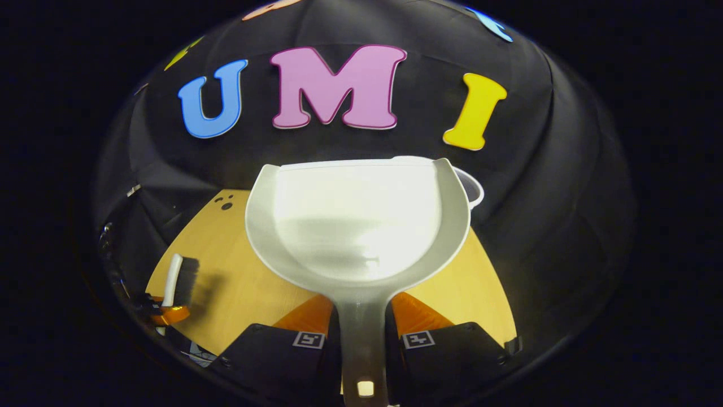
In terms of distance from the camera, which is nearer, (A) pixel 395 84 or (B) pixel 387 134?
(A) pixel 395 84

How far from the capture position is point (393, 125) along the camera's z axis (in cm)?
27.9

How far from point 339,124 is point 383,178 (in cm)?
17.5

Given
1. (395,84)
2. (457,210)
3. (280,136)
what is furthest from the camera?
(280,136)

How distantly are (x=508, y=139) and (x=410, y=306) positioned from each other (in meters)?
0.407

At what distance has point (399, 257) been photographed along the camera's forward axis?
151 mm

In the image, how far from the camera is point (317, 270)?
5.67 inches

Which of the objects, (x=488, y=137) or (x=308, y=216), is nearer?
(x=308, y=216)

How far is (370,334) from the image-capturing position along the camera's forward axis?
0.082 meters

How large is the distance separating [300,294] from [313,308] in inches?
8.87

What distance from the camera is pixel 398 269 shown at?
0.479ft

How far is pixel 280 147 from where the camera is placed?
0.312 metres

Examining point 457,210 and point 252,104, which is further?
point 252,104

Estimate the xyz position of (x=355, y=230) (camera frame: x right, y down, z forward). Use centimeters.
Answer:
(-0.7, 2.4, 16.2)

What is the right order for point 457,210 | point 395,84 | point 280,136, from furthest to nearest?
point 280,136, point 395,84, point 457,210

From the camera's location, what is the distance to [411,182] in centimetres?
17.5

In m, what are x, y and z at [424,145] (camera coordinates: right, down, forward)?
(0.118, -0.135, 0.311)

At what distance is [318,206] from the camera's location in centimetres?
17.2

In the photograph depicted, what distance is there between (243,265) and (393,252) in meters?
0.347

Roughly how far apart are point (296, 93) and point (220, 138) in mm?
212

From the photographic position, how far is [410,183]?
0.175m

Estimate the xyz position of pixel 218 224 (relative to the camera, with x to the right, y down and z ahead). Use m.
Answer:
(-0.425, 0.054, 0.407)

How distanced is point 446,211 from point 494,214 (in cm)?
47.5
